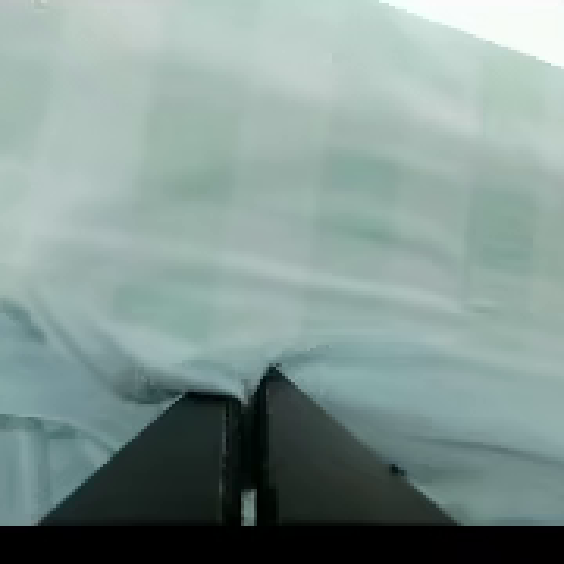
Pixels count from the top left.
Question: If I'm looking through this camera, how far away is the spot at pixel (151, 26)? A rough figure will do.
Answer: 12 inches

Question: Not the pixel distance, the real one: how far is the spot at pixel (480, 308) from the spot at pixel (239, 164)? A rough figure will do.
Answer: 5 inches

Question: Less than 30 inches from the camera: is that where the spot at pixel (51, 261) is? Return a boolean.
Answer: true

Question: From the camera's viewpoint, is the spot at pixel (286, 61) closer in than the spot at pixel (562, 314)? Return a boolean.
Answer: true

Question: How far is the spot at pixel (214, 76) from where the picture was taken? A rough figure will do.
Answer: 12 inches

